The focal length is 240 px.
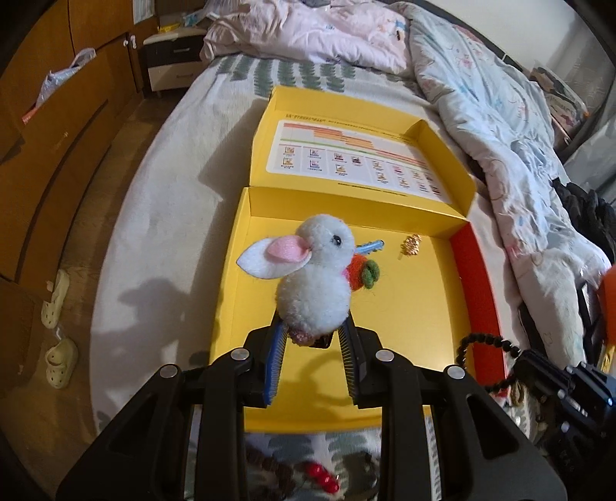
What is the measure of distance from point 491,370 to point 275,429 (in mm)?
272

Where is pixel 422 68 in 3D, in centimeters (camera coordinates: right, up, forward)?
(39.0, 63.1, 57.0)

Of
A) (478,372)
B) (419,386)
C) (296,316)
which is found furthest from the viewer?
(478,372)

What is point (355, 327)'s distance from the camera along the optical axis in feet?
0.312

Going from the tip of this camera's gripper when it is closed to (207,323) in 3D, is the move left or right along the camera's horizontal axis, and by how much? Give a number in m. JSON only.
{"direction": "left", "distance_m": 0.109}

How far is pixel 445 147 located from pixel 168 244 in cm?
47.1

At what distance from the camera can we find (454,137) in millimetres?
501

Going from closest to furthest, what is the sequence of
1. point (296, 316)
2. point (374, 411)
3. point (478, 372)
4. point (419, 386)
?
point (419, 386) < point (296, 316) < point (374, 411) < point (478, 372)

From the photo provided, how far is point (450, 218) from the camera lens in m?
0.306

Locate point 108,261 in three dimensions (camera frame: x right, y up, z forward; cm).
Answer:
(-28.3, -1.5, 24.7)

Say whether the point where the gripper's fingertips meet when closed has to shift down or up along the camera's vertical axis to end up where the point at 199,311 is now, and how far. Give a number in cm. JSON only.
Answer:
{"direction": "down", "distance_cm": 3.0}

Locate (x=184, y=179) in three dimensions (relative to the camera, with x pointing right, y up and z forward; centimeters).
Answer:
(-18.5, 10.7, 30.6)

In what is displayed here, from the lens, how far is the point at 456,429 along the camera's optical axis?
0.139 ft

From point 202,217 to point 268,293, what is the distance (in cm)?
13.0

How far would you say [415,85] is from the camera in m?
0.622

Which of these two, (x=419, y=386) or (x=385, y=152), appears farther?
(x=385, y=152)

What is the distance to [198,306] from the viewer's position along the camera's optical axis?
0.775 ft

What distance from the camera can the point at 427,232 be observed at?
1.098 ft

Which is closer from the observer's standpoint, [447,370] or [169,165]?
[447,370]

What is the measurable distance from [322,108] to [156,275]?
414 mm

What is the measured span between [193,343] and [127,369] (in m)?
0.098

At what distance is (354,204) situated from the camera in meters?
0.293

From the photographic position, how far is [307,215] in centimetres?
31.0

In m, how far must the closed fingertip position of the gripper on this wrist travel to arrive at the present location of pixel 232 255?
0.128

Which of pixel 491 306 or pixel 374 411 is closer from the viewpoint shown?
pixel 374 411

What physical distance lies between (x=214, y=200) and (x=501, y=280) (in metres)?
0.504

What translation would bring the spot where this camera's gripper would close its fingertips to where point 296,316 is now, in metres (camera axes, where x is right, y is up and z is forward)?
(-0.005, 0.008, -0.035)
